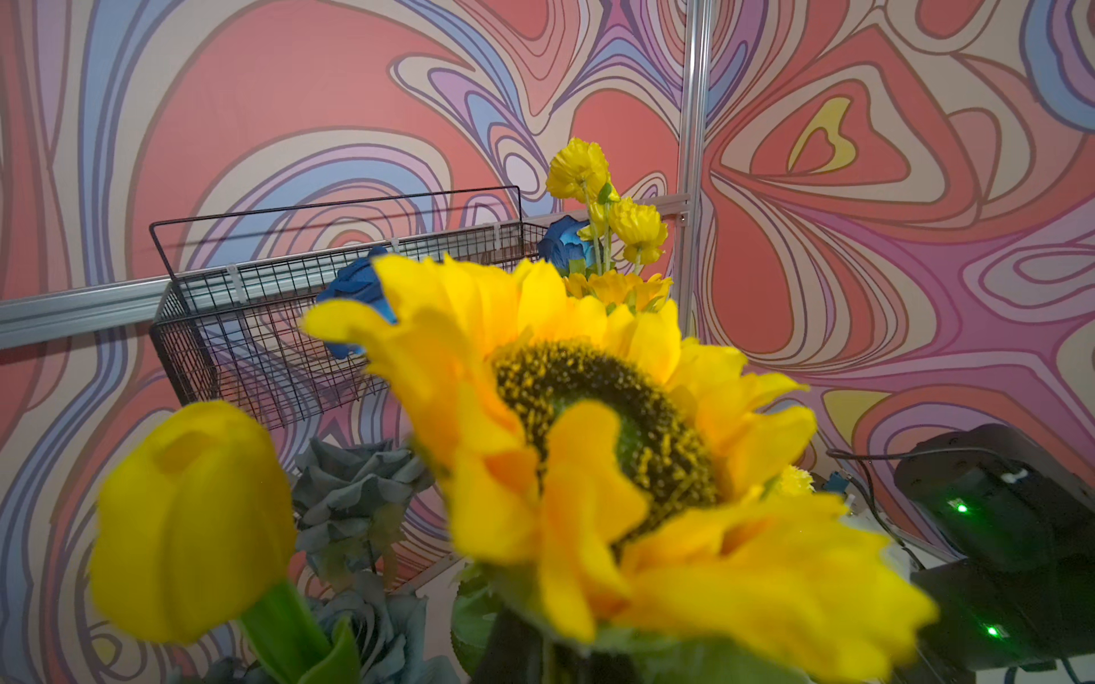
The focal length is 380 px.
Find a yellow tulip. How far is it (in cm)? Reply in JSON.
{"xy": [189, 521], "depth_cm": 7.3}
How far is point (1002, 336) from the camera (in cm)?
48.9
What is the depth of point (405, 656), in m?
0.186
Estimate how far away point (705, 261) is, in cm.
79.4
